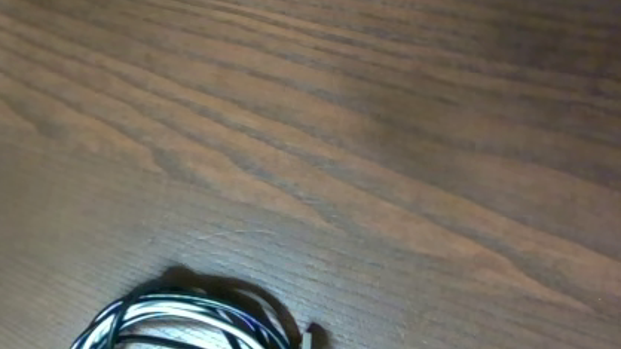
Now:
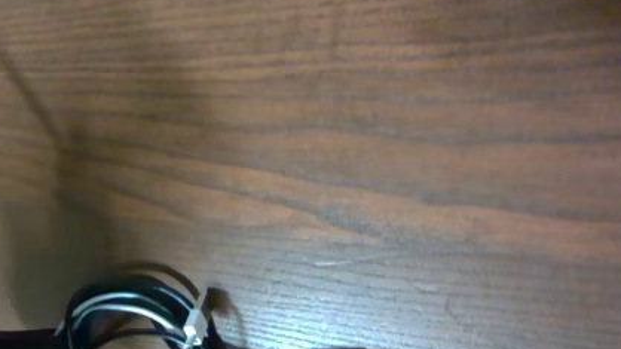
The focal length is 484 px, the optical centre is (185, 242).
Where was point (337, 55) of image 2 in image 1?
[597, 89]
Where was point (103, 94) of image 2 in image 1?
[261, 51]
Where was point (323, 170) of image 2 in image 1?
[536, 212]
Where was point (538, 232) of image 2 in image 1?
out of view
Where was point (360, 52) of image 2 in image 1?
out of view
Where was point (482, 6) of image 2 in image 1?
out of view
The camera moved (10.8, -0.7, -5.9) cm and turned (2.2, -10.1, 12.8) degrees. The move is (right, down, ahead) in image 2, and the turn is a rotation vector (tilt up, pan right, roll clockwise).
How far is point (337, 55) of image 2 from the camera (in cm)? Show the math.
Match in image 1: (597, 89)
Lens distortion: small
Without the rotation = (597, 89) rotated by (-2.2, 10.1, -12.8) degrees = (708, -29)
Parallax in x = 708 - 337 = 371 px
Pixels from centre = 708 - 185 = 523 px
Depth = (focal length × move right - pixels from centre × move ahead) / parallax = (484 × 10.8 - 523 × (-5.9)) / 371 = (5227.2 - (-3085.7)) / 371 = 8312.9 / 371 = 22.4 cm
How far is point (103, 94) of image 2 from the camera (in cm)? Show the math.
Match in image 1: (261, 51)
Lens distortion: small
Without the rotation = (261, 51) rotated by (-2.2, 10.1, -12.8) degrees = (305, 44)
Parallax in x = 305 - 103 = 202 px
Pixels from centre = 305 - 185 = 120 px
Depth = (focal length × move right - pixels from centre × move ahead) / parallax = (484 × 10.8 - 120 × (-5.9)) / 202 = (5227.2 - (-708)) / 202 = 5935.2 / 202 = 29.4 cm
